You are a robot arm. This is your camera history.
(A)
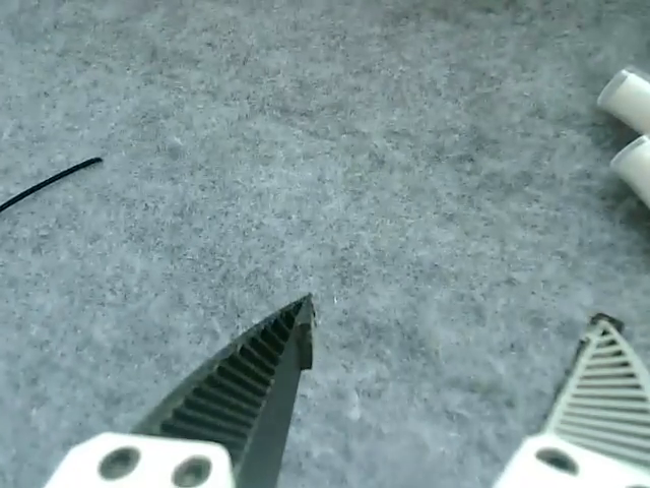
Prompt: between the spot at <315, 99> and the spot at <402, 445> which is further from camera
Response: spot at <315, 99>

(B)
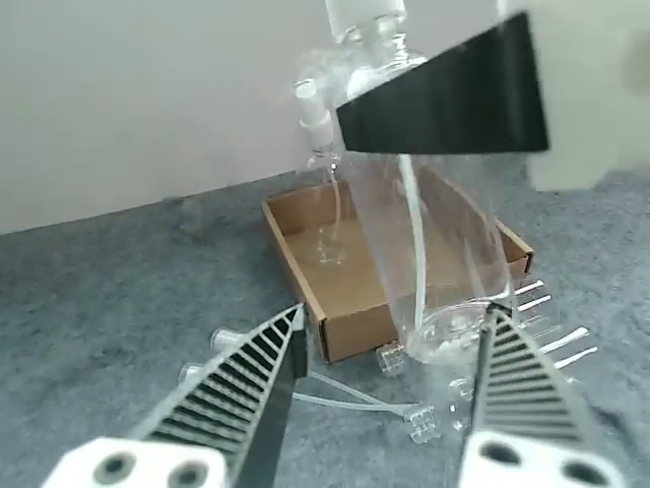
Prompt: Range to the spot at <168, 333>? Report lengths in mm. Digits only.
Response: 331

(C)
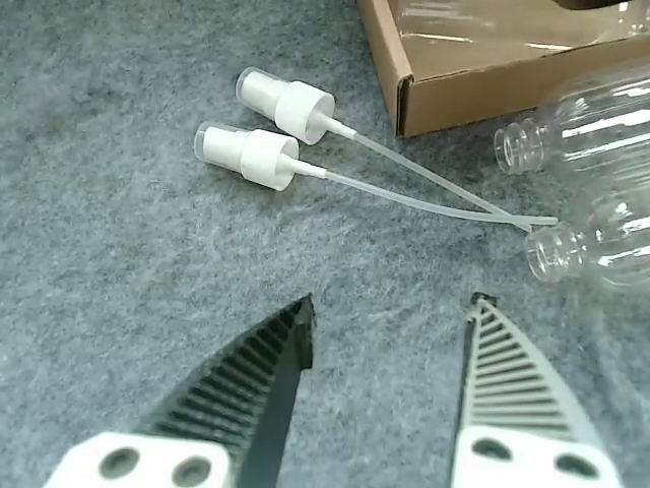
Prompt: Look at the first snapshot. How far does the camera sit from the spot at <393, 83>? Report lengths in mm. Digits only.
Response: 205

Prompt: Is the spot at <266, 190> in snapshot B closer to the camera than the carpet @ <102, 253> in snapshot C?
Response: No

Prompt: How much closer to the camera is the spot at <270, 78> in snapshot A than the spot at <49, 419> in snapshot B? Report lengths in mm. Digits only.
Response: 70

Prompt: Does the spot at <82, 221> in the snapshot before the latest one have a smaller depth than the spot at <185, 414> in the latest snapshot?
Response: No

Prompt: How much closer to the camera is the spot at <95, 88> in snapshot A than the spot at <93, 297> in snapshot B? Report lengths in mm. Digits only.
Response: 144

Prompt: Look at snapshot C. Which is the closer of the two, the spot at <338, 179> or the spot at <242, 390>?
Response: spot at <242, 390>

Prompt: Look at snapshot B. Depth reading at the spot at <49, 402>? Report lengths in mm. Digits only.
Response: 295

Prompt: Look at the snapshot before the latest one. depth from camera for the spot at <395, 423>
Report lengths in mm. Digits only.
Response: 260

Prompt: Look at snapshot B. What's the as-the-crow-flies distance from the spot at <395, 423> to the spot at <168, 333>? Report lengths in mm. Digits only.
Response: 172

